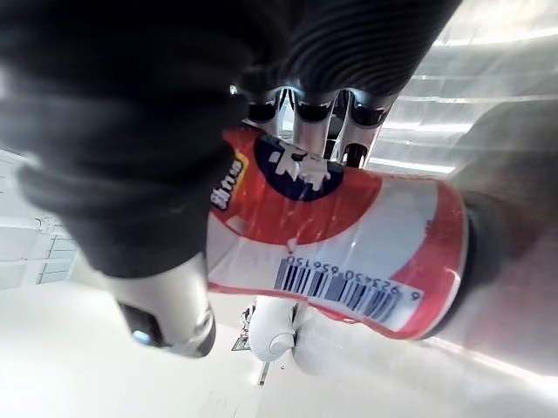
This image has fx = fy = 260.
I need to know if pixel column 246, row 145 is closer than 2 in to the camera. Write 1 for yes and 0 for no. 0
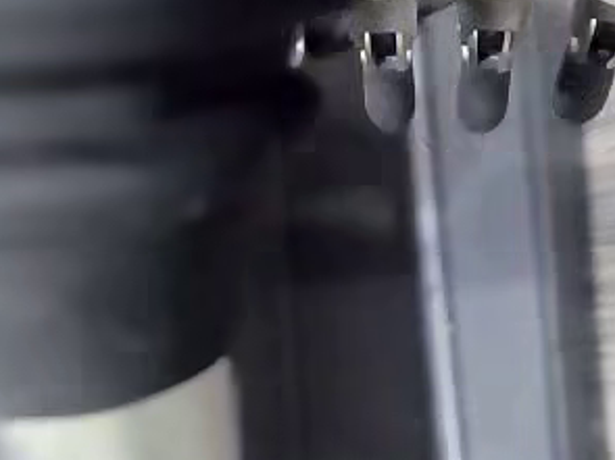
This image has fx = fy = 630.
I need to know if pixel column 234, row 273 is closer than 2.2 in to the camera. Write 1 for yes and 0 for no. 0
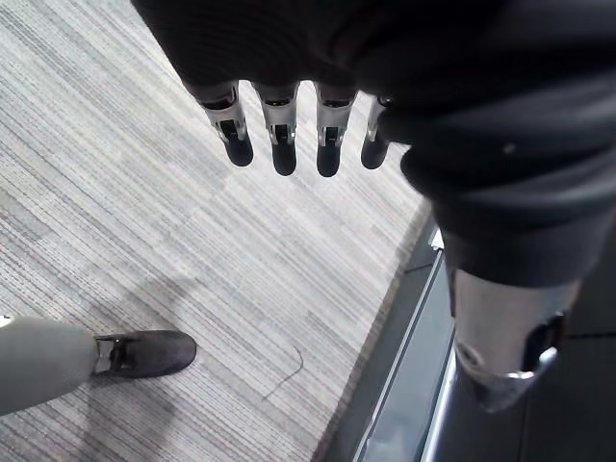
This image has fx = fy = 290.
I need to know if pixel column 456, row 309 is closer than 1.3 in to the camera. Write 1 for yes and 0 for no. 0
